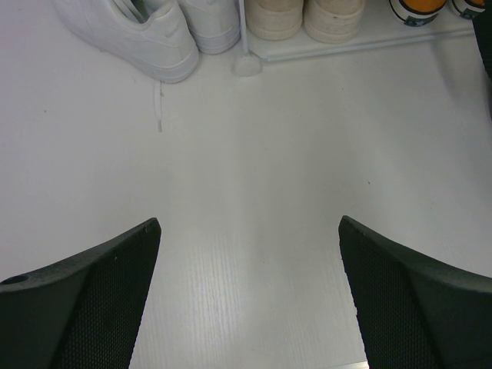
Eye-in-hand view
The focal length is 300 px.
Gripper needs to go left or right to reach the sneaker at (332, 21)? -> right
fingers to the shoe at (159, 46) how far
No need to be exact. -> 31 centimetres
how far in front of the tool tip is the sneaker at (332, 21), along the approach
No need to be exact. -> 33 centimetres
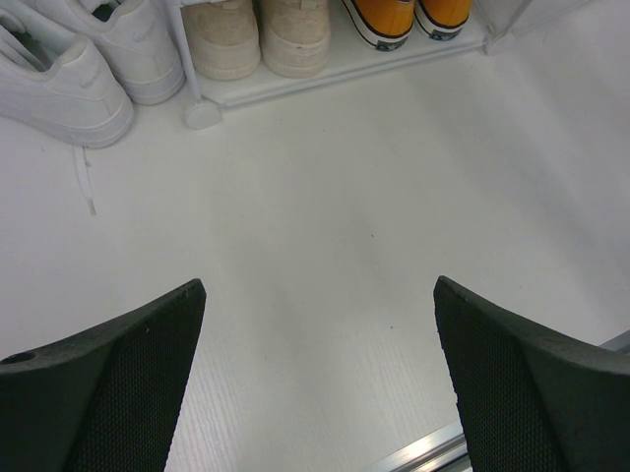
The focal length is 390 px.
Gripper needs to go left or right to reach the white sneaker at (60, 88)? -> left
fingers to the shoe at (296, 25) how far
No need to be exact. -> 35 centimetres
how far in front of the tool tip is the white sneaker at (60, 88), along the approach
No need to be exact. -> 23 centimetres
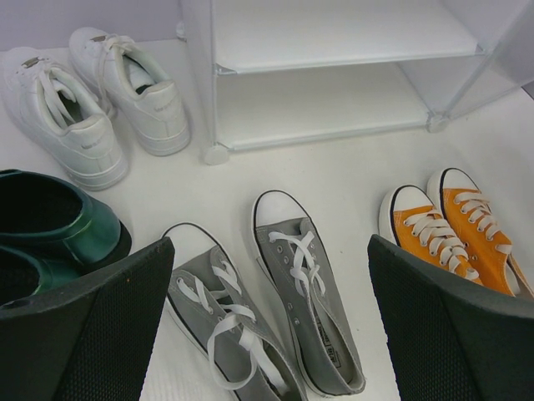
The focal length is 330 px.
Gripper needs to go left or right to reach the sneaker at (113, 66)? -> left
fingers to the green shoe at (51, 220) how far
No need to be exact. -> 35 centimetres
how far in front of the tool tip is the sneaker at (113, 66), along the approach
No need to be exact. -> 33 centimetres
